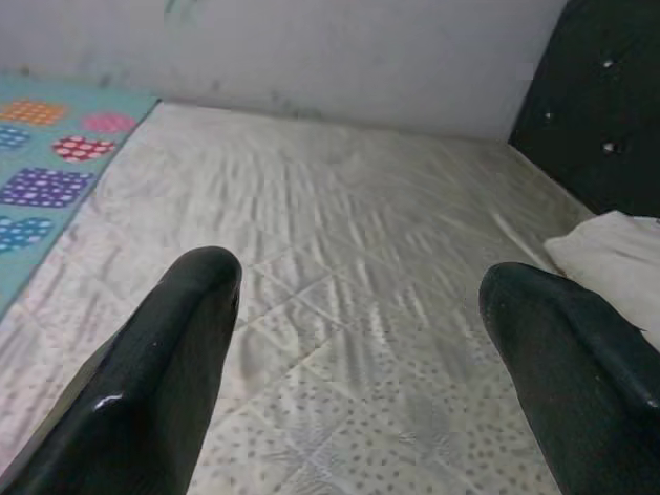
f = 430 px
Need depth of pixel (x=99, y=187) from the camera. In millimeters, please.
859 mm
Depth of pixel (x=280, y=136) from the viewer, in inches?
48.7 in
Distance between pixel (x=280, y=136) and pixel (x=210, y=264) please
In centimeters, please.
119.8 cm
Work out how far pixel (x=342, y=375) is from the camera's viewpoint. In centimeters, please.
57.2 cm
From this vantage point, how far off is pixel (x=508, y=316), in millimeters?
91 mm
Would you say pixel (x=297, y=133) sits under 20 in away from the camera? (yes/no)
No
